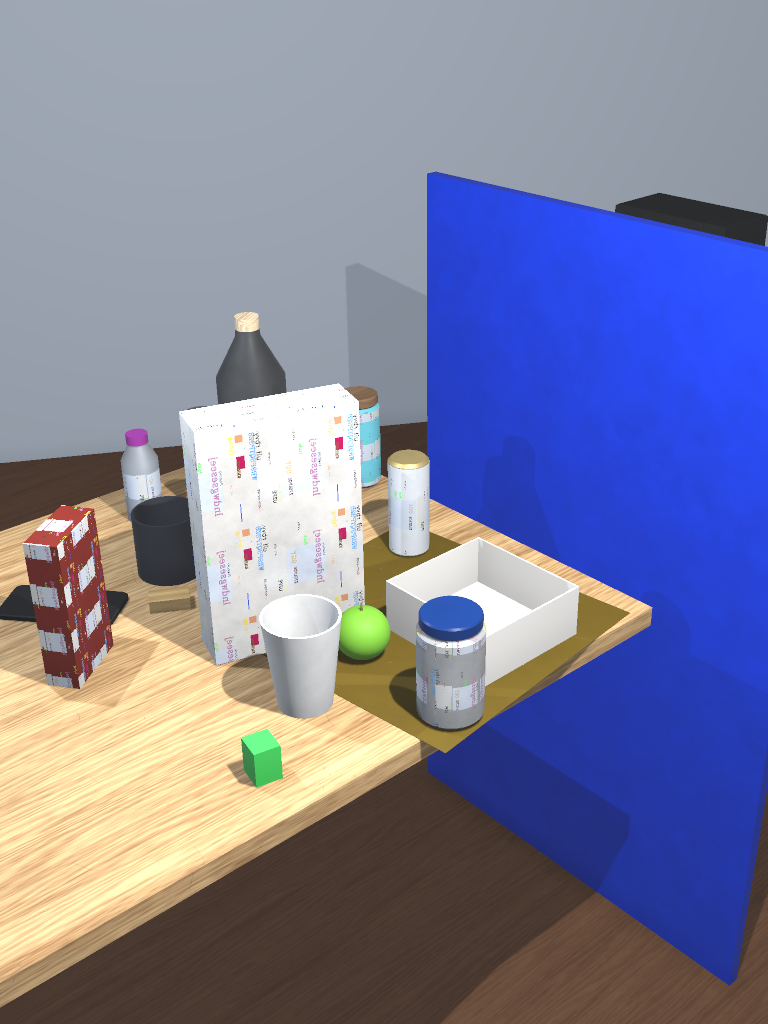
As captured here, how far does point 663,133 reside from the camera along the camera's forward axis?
3898 mm

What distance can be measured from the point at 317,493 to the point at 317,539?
5.7cm

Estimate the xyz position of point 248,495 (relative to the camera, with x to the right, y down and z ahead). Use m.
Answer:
(-0.145, -0.018, 1.325)

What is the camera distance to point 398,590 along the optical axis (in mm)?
1422

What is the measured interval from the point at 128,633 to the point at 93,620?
0.288 feet

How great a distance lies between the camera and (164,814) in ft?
3.887

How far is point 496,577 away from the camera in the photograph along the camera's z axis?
1520 millimetres

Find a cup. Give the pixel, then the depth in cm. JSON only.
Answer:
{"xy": [302, 657], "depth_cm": 126.5}

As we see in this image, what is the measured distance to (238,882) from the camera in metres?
2.309

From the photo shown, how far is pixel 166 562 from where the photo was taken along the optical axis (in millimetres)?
1545

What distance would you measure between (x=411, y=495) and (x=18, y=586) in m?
0.507

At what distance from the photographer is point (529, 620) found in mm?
1373

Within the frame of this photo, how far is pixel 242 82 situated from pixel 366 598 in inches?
97.98

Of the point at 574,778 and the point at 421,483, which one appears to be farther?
the point at 574,778

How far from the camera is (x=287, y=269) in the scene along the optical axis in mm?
3858

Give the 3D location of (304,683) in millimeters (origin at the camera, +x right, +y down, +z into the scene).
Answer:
(-83, 178, 1286)

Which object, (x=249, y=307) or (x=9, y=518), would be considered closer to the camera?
(x=9, y=518)

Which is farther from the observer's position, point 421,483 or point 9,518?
point 9,518
